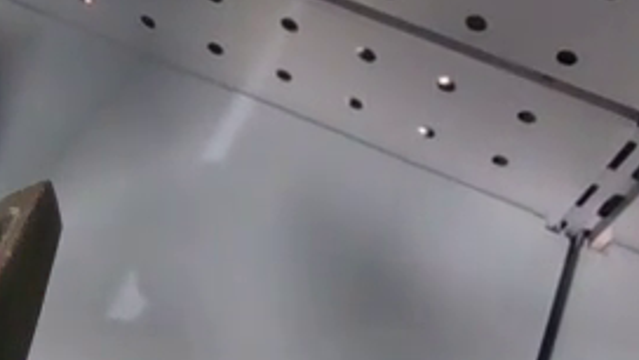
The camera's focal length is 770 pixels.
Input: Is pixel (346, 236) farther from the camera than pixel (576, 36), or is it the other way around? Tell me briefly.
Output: Between pixel (346, 236) and pixel (576, 36), the more distant from the lens is pixel (346, 236).
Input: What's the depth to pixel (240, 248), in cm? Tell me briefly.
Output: The distance from the camera to pixel (240, 248) is 25.6 cm.
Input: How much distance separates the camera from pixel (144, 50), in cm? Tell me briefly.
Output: The distance between the lens and pixel (144, 50) is 27.7 cm.
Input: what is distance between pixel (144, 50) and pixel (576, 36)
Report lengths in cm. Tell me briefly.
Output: Taking depth into account, pixel (144, 50) and pixel (576, 36) are 14.8 cm apart.
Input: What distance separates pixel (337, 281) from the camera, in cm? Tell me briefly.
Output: Pixel (337, 281) has a depth from the camera of 25.4 cm.
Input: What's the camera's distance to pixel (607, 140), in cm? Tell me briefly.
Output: Pixel (607, 140) appears at a camera distance of 23.2 cm.
